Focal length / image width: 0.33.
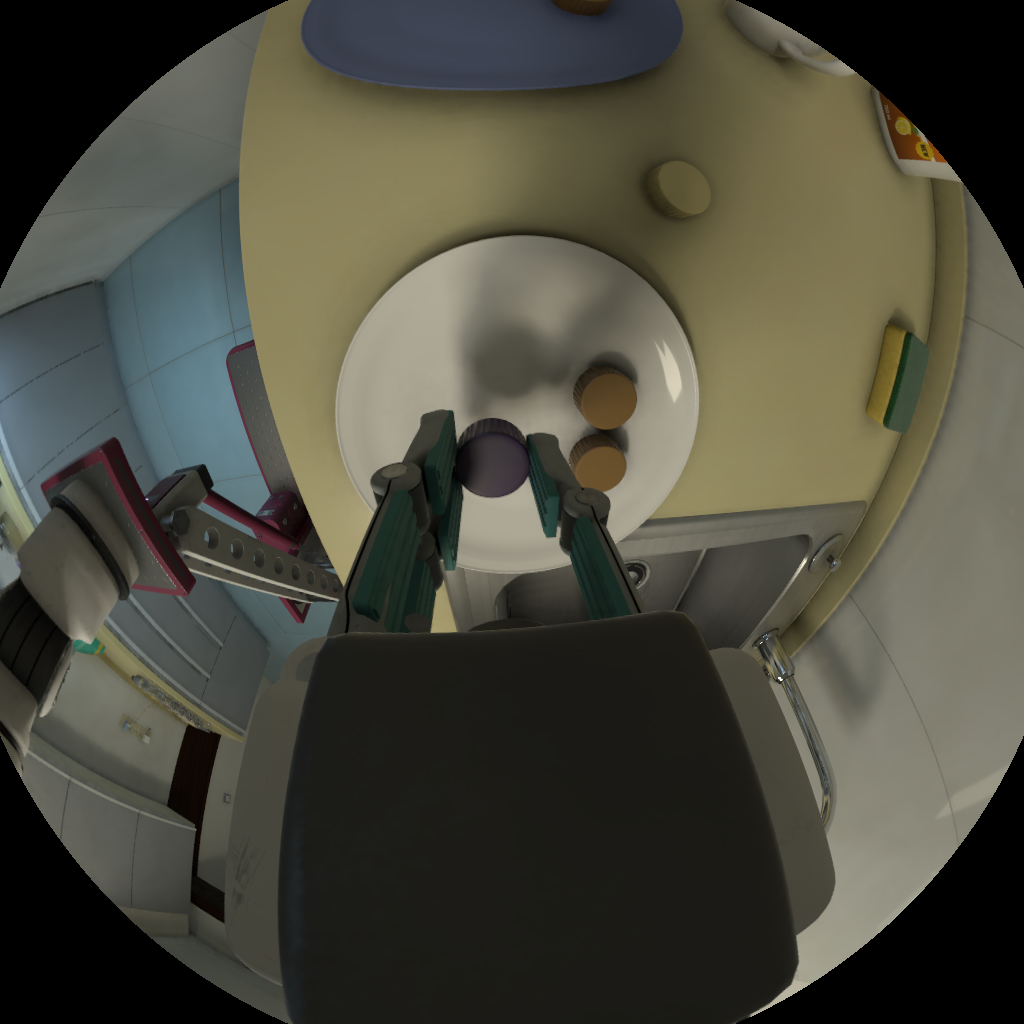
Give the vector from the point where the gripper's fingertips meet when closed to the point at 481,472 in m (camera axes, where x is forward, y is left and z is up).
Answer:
(0.003, 0.005, 0.001)

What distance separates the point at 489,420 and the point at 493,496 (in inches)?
1.26

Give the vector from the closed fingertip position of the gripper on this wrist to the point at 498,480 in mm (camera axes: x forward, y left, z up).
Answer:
(6, -2, -2)

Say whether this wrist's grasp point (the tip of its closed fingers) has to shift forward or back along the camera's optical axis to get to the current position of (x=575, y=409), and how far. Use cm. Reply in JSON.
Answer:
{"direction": "forward", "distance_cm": 4.3}

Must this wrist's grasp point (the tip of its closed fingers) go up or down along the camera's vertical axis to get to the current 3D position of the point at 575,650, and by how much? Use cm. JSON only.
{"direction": "down", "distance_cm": 2.4}

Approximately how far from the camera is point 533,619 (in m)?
0.585

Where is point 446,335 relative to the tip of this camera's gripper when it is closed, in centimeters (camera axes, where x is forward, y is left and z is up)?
(1.3, 2.4, 7.0)

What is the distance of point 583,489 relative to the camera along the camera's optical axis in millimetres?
104

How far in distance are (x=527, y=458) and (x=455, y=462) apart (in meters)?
0.029

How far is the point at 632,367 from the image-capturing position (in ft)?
0.521

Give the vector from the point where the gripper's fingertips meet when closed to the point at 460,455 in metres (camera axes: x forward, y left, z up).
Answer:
(-0.002, 0.013, 0.008)

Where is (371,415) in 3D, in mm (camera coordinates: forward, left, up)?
(161, 74, 51)

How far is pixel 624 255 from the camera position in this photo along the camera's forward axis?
129 mm

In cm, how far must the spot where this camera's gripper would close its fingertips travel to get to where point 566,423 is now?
7.0

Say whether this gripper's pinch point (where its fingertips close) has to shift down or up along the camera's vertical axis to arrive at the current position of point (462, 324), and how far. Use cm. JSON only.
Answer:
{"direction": "up", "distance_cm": 7.4}

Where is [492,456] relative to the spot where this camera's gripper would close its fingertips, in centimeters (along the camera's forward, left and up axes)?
(-0.1, 0.0, 0.7)

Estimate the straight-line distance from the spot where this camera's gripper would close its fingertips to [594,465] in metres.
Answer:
0.071

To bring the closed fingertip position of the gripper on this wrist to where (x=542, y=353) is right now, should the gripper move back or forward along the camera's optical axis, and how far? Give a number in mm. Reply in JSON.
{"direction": "forward", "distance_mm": 24}

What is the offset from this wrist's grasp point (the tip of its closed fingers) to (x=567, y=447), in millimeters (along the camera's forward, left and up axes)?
(57, -39, 22)
